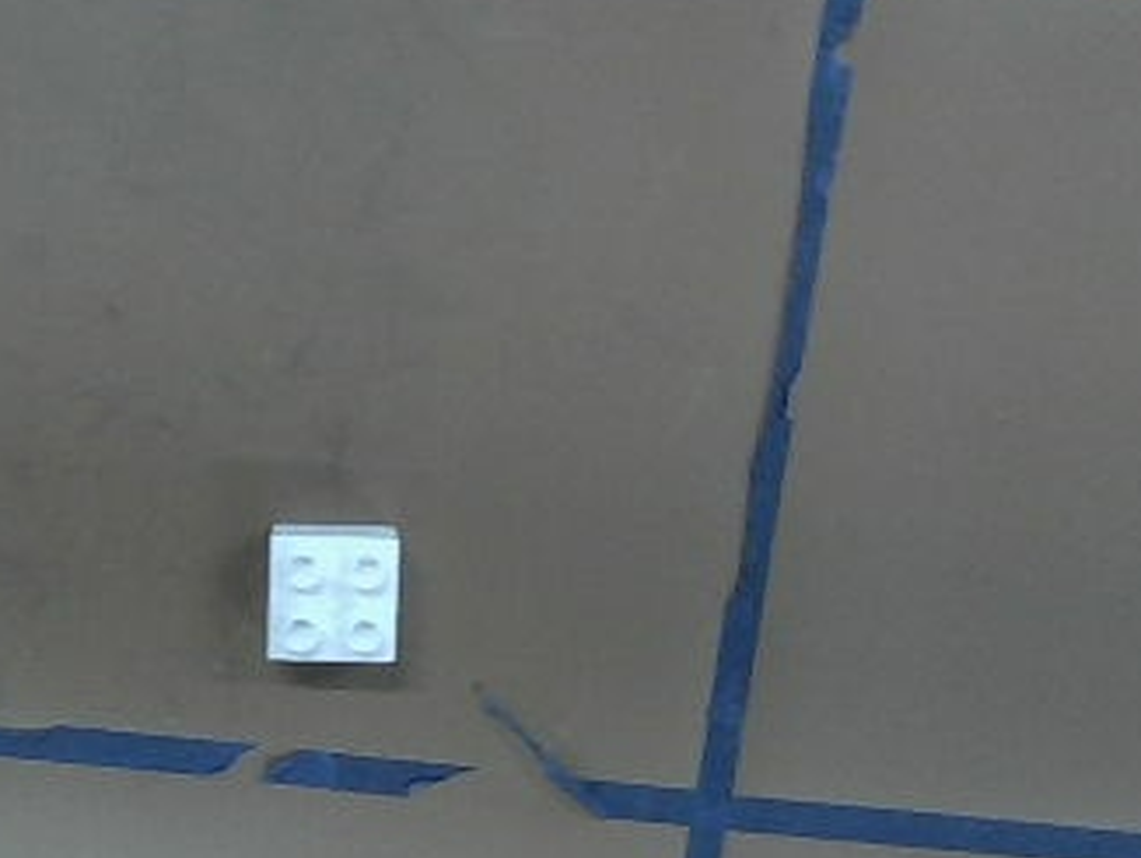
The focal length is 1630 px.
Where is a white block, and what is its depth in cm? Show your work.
Position in the image: (334, 576)
Edge pixels: (332, 527), (332, 660)
Size in pixels = 660 - 527 = 133 px
True size: about 3.3 cm
Distance from the camera = focal length * true size / size in pixels = 1630 * 3.3 / 133 = 40.4 cm
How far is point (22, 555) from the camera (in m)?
0.415
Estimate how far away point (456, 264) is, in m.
0.408
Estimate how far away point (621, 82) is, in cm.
40.3
